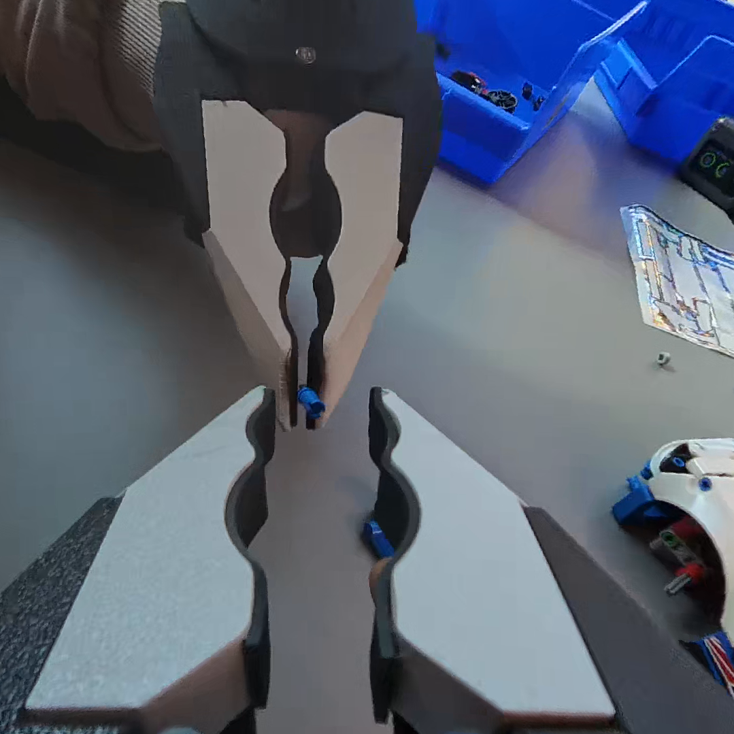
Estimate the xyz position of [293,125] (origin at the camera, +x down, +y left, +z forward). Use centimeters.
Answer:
(-8.1, 2.7, 20.4)

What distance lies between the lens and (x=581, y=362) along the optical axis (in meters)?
0.342

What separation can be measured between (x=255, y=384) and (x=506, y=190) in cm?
30.6

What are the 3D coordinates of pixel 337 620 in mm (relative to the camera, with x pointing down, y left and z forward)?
(92, 11, 185)

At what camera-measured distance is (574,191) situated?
51.1cm

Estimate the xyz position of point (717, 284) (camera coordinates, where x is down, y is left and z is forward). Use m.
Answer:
(-0.060, -0.277, 0.476)

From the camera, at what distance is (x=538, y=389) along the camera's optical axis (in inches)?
12.28

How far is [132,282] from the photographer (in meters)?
0.264

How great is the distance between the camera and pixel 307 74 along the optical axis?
0.612ft

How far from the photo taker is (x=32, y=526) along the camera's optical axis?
17.1 centimetres

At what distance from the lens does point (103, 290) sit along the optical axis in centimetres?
25.4

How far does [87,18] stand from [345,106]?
0.141 meters

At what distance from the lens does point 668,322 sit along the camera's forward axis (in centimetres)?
40.7

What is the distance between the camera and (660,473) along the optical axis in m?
0.246

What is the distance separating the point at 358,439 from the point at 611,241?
1.056 feet
